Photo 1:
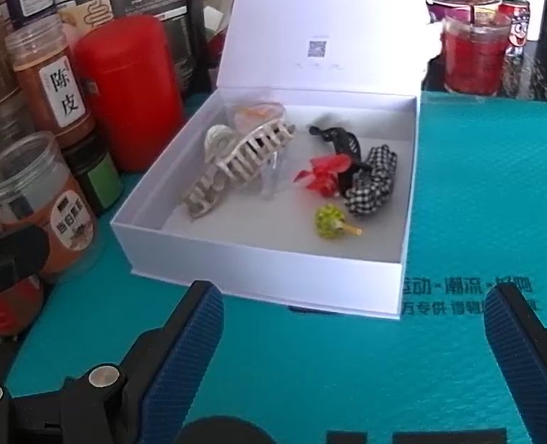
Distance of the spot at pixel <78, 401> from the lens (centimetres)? 7.7 centimeters
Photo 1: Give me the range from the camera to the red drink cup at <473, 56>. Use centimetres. 45.3 centimeters
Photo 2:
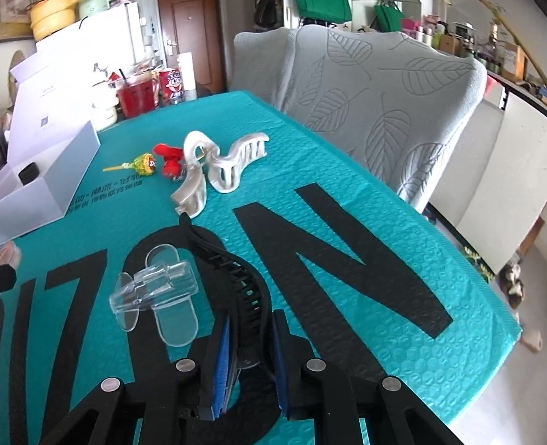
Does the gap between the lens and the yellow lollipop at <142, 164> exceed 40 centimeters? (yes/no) No
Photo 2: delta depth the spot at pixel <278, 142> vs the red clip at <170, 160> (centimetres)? 5.9 centimeters
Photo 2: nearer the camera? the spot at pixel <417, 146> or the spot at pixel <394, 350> The spot at pixel <394, 350>
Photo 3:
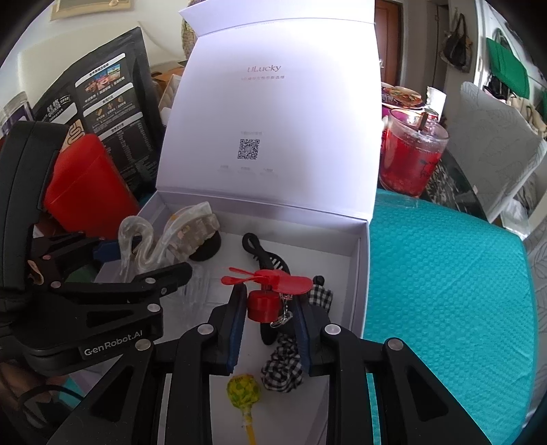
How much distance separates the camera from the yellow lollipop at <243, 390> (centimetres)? 11.5 centimeters
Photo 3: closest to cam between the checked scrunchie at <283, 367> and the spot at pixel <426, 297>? The checked scrunchie at <283, 367>
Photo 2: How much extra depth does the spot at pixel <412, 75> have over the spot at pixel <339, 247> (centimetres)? 14.6 centimeters
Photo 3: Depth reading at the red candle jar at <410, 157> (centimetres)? 20.1 centimeters
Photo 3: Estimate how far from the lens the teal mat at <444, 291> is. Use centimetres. 15.4 centimeters
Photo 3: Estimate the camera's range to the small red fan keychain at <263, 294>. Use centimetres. 11.0 centimeters
